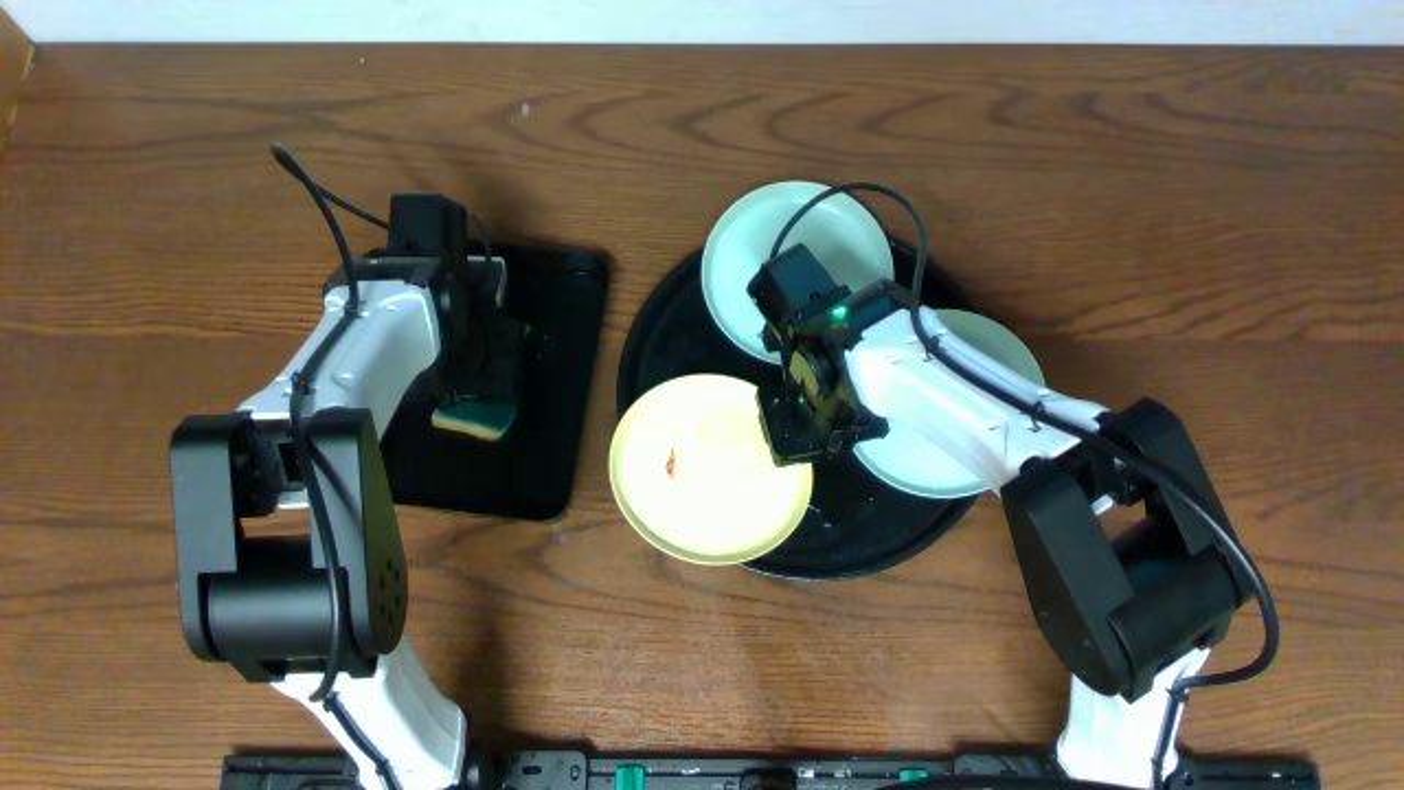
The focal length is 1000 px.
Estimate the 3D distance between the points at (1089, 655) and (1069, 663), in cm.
3.4
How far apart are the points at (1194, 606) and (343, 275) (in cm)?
54.3
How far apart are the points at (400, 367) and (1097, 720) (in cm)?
47.0
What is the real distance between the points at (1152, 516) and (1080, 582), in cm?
7.7
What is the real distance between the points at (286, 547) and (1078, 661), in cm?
40.6
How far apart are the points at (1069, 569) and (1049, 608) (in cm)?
4.7
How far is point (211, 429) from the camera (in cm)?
48.2
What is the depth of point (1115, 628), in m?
0.48
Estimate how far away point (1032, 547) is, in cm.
49.2
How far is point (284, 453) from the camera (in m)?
0.51
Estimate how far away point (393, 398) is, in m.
0.60
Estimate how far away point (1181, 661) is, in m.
0.53
